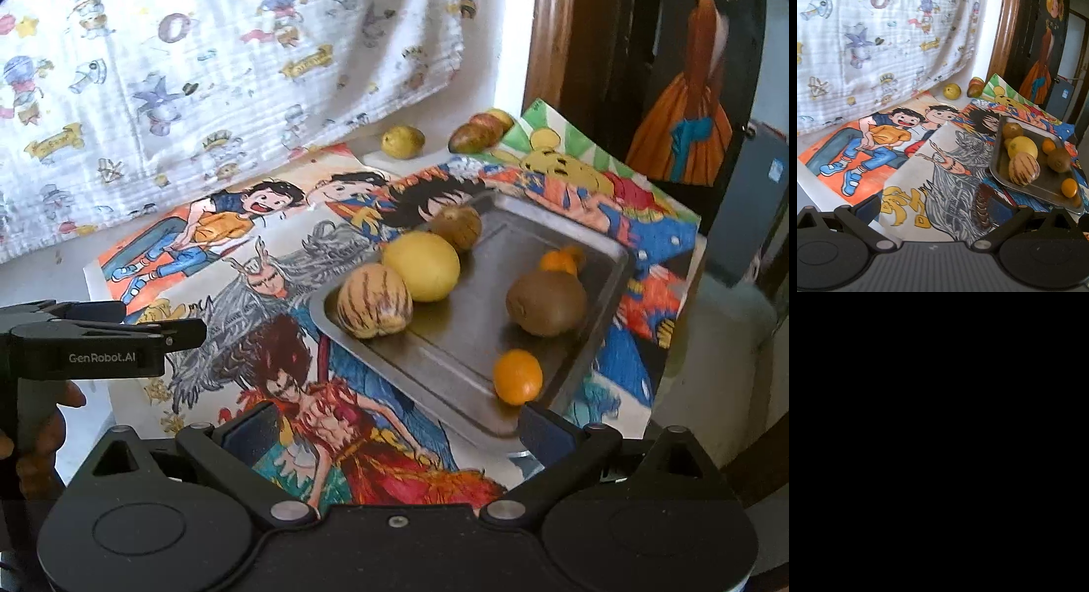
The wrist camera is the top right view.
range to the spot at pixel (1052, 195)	24.0 cm
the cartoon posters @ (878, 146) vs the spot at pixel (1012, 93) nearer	The cartoon posters @ (878, 146)
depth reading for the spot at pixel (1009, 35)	56.7 cm
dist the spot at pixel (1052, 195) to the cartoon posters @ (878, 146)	31.6 cm
